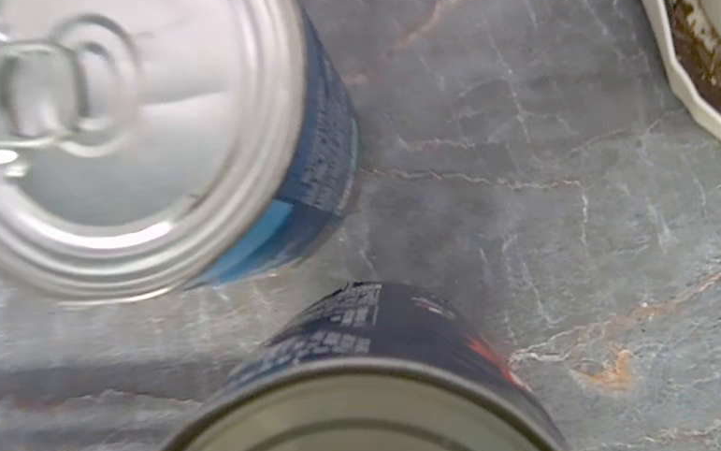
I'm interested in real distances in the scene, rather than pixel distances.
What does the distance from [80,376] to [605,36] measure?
0.735 feet

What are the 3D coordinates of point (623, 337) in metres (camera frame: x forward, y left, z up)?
(0.219, -0.091, -0.036)

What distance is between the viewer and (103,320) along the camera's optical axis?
0.236 metres

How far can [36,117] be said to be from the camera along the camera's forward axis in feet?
0.418

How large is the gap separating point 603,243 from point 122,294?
6.47 inches

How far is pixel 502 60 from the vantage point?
8.91 inches

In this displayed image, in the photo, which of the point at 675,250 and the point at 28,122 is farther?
the point at 675,250

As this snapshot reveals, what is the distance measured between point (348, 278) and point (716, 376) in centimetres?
13.0

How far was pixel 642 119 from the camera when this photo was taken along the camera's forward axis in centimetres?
22.2

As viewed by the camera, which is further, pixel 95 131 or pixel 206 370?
pixel 206 370

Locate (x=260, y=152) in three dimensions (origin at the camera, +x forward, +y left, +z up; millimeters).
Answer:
(121, 19, 13)

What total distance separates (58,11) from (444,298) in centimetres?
14.9

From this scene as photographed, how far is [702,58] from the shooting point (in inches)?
8.49

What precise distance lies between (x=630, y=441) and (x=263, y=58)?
177 mm

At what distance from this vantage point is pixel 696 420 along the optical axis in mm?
216

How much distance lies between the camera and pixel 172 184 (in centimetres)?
12.3

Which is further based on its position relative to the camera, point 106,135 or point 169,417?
point 169,417

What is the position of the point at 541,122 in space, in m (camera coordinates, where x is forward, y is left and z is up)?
(0.224, -0.064, 0.034)

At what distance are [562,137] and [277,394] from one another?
17.4 cm

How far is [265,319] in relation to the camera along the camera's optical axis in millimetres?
230

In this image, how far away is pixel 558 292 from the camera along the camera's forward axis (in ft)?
0.727
